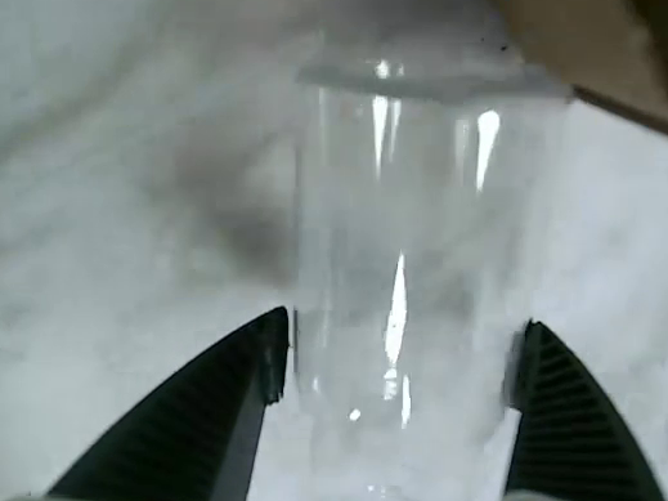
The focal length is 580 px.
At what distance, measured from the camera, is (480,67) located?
0.445 feet

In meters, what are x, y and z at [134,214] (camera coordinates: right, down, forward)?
(-0.047, -0.008, 0.137)

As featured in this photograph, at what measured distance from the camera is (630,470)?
3.38 inches

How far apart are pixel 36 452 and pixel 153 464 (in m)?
0.10

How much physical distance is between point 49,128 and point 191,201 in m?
0.03

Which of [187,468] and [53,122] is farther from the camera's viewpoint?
[53,122]

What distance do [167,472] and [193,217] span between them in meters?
0.07

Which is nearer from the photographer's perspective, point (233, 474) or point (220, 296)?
point (233, 474)

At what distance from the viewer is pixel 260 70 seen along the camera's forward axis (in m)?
0.13

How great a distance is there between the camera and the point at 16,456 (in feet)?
0.53

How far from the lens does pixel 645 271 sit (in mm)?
158

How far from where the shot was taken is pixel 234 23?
0.406 ft

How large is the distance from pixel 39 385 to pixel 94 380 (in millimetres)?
14

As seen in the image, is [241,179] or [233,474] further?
[241,179]

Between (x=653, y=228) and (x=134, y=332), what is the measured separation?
0.452 ft

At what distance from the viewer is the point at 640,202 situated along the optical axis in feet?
0.49

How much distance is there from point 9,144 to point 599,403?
0.13 m

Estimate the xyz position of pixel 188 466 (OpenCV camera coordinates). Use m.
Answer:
(-0.023, 0.034, 0.090)

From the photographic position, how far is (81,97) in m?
0.12

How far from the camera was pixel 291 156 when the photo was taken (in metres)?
0.14

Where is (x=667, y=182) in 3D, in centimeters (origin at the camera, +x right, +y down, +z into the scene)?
(8.4, -1.7, 14.8)
